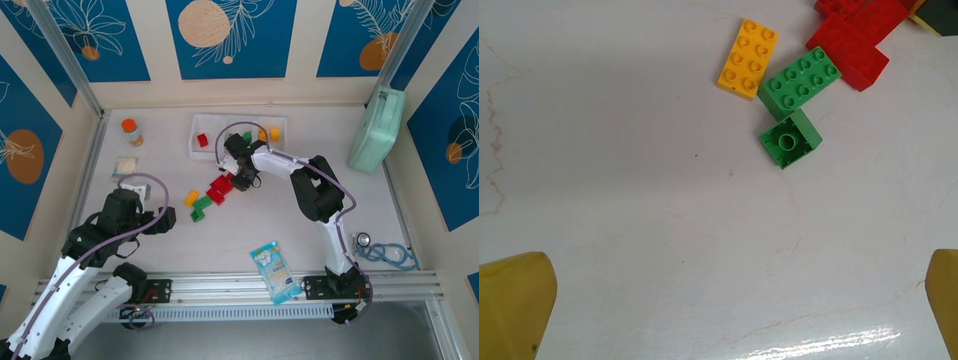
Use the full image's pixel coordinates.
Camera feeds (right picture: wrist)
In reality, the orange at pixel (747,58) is 3.3 centimeters wide.
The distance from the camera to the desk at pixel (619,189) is 26.6 centimeters.
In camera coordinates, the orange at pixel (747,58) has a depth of 29.9 centimeters.
